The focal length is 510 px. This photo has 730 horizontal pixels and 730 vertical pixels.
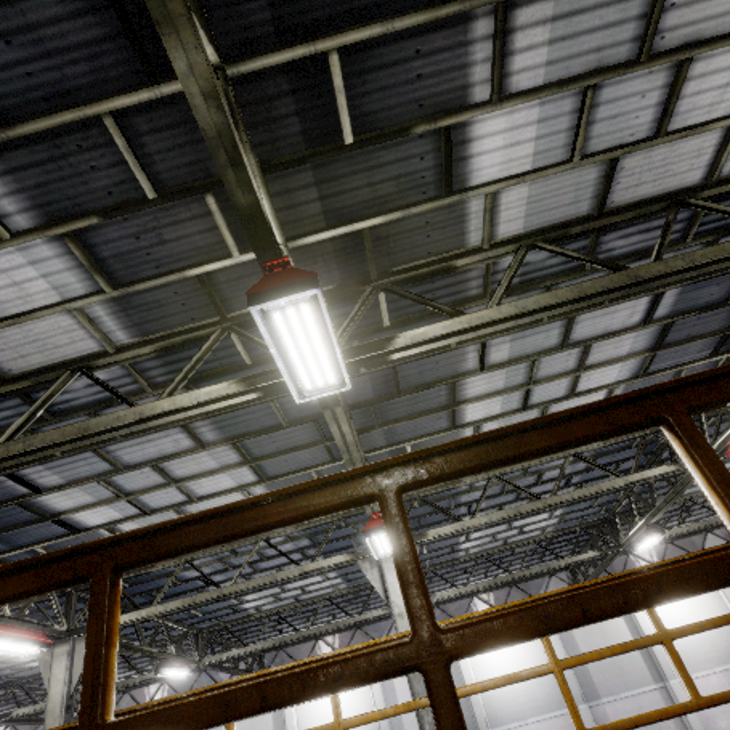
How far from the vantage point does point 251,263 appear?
5677mm

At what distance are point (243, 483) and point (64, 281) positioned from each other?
589 centimetres

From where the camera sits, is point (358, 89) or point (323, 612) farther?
point (323, 612)

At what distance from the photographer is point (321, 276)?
6098 mm

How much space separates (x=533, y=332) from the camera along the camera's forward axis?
819 centimetres

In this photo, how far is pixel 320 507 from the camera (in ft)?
5.77

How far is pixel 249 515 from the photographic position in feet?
5.82

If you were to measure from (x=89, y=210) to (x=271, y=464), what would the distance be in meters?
6.14

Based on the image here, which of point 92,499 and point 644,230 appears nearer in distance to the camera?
point 644,230

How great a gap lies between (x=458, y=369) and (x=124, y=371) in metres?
5.07

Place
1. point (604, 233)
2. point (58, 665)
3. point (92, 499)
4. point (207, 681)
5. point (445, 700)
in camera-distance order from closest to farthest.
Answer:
point (445, 700)
point (604, 233)
point (92, 499)
point (58, 665)
point (207, 681)

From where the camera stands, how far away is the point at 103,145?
422 centimetres

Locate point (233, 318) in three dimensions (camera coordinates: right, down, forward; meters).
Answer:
(-1.63, -0.59, 6.23)

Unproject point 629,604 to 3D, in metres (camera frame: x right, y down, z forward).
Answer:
(0.73, 0.66, 1.49)

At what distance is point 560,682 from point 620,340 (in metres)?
6.01

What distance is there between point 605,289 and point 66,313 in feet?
19.6

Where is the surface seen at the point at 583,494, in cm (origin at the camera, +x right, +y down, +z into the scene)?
(491, 290, 1203)

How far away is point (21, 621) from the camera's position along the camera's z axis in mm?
10574

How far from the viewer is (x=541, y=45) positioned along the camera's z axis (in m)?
4.44

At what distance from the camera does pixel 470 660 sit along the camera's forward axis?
23824 mm

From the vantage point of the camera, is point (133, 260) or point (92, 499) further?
point (92, 499)

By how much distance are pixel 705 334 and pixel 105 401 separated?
10132mm

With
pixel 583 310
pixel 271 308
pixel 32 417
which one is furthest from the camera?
pixel 583 310
